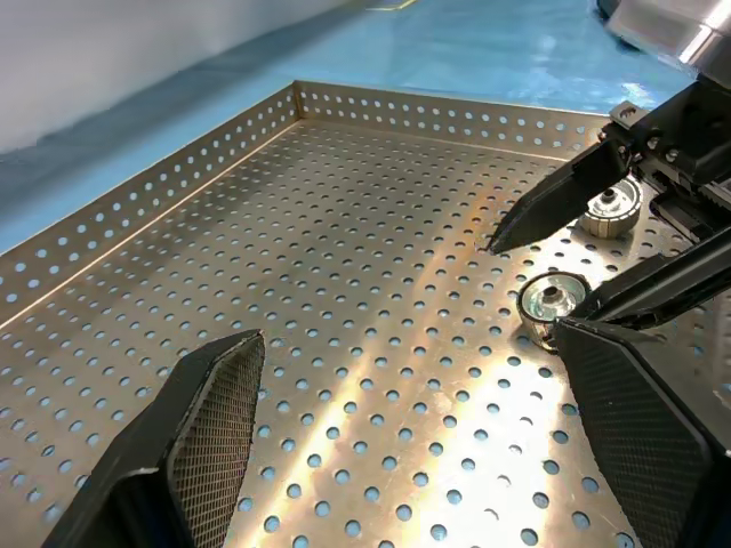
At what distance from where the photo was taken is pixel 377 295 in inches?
10.97

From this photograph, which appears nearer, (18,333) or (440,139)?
(18,333)

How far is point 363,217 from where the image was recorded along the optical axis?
1.108 ft

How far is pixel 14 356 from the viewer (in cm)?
27.3

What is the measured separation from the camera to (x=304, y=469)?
0.664 feet

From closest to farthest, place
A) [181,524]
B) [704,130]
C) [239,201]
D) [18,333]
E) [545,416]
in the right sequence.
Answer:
[181,524]
[704,130]
[545,416]
[18,333]
[239,201]

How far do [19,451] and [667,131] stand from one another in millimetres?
332

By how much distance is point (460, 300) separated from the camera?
0.267 meters

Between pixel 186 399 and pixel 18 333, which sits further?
pixel 18 333

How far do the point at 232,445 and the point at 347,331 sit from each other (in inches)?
7.04

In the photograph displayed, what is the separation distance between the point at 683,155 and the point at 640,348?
0.432 feet

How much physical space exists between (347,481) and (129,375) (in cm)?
14.3

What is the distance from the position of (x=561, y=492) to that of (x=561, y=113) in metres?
0.287

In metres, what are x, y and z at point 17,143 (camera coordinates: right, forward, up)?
(-0.419, 0.531, 0.161)

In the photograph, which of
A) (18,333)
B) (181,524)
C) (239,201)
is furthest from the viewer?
(239,201)

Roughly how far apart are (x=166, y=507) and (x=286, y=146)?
0.410 meters

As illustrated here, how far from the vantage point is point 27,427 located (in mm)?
234

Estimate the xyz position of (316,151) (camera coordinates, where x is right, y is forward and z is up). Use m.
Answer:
(-0.047, 0.419, 0.118)

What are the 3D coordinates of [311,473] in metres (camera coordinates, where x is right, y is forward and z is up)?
(-0.025, 0.201, -0.088)

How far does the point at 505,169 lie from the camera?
370 millimetres

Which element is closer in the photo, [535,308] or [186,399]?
[186,399]

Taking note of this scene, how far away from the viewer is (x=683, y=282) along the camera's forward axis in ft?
0.498

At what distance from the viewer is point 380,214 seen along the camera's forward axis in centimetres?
33.8
